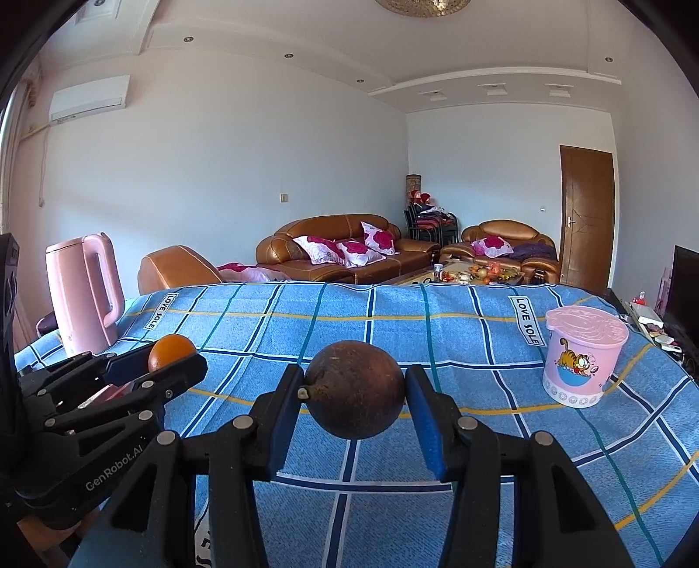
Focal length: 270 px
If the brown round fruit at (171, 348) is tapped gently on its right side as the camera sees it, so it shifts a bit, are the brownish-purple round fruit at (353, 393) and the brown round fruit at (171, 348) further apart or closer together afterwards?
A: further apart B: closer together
A
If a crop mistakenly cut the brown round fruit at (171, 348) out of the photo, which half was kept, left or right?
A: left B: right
B
